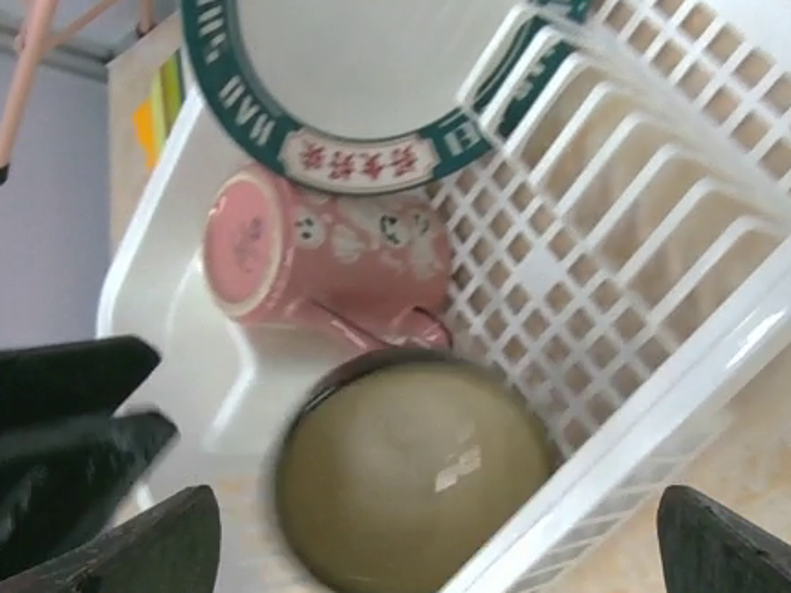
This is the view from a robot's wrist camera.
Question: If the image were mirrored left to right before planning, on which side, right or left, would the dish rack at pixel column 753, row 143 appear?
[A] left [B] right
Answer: A

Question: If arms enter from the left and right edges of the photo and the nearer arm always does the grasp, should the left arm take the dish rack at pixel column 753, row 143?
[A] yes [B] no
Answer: B

